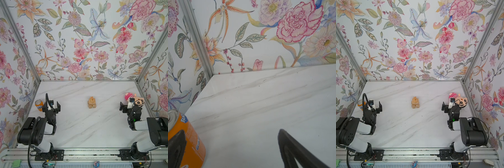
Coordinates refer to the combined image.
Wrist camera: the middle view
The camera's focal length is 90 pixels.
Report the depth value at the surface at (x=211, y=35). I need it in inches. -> Maybe 17.1 in.
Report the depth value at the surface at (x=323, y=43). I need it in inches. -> Maybe 18.1 in.
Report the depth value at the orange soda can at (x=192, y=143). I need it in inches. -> Maybe 5.7 in.
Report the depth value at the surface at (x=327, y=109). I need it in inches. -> Maybe 10.6 in.
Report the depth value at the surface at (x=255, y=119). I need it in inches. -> Maybe 10.1 in.
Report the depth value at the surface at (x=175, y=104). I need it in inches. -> Maybe 12.0 in.
